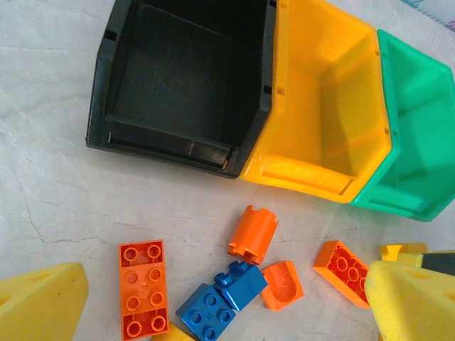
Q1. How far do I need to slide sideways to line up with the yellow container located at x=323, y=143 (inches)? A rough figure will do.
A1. 4 inches to the right

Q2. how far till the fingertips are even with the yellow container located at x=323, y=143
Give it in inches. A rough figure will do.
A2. 9 inches

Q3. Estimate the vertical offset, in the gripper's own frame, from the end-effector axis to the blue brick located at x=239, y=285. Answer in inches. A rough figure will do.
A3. 4 inches down

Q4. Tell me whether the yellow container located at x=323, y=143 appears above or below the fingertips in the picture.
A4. Above

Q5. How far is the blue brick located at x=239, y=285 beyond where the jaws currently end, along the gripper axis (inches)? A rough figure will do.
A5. 3 inches

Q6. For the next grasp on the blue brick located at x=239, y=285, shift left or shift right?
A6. Right

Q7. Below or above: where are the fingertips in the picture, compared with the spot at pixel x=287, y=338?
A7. Above

